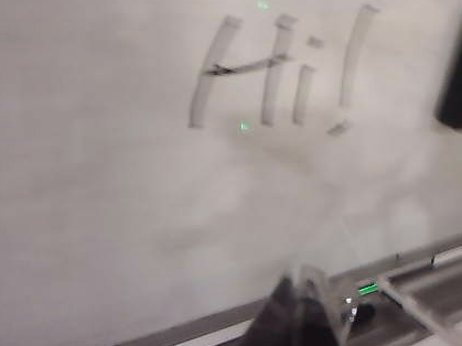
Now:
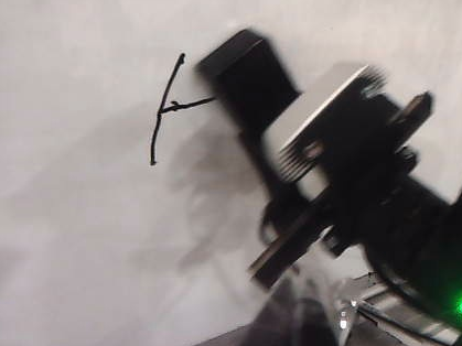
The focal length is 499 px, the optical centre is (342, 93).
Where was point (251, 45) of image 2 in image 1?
moved
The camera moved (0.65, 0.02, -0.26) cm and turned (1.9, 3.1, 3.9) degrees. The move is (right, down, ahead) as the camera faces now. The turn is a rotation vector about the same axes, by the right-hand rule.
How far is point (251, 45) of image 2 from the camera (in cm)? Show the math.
In image 1: it moved, so can't triangulate
Depth ≈ 34.2 cm
